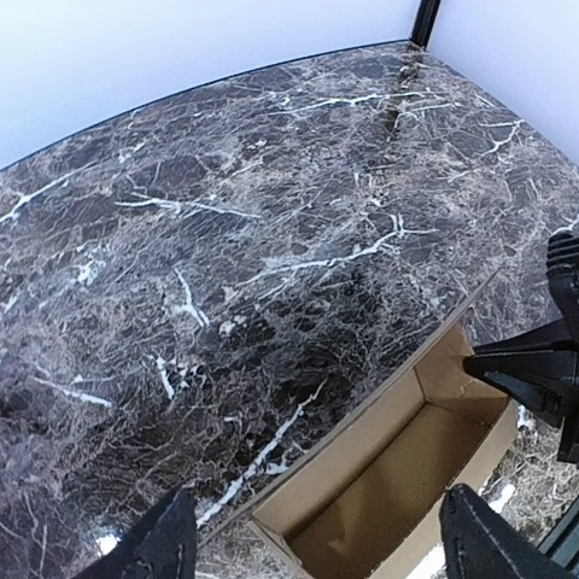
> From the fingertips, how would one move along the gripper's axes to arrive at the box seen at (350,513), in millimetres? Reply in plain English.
Measured from the fingertips in the gripper frame, the box lies 23 millimetres right, 166 millimetres down and 116 millimetres forward.
